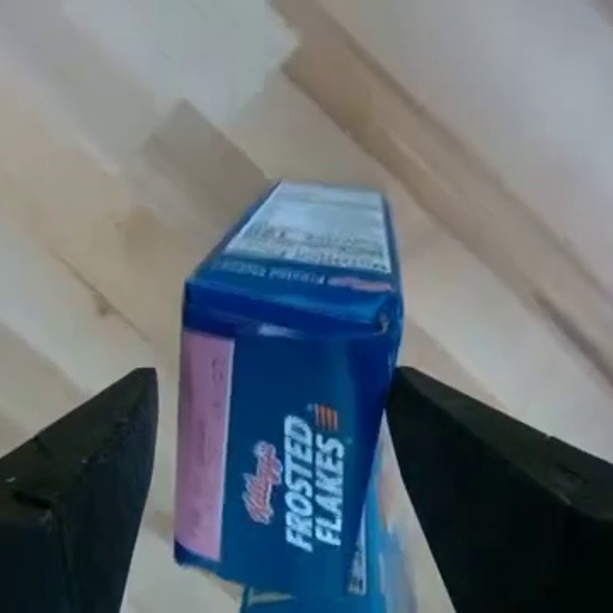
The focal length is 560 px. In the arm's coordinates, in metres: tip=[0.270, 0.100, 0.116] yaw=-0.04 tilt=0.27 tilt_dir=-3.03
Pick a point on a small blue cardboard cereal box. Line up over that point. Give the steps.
Small blue cardboard cereal box: at (292, 290)
Going straight down, the gripper lands at: (286, 397)
Offset right in the image ~ 0.001 m
Offset up in the image ~ 0.024 m
Image right, in the arm's axes = (cos(yaw), sin(yaw)) = (cos(-0.04), sin(-0.04)) = (0.999, -0.040)
Image up, in the arm's axes = (-sin(yaw), cos(yaw)) = (0.040, 0.999)
Move = offset right * image right + offset up * image up = 0.001 * (0.999, -0.040) + 0.024 * (0.040, 0.999) = (0.002, 0.024) m
Target = tip + move = (0.270, 0.100) + (0.002, 0.024) = (0.272, 0.124) m
Distance to move = sqrt(0.002**2 + 0.024**2) = 0.024 m
Lined up before the move (within 0.02 m)? 0.024 >= 0.02, so no
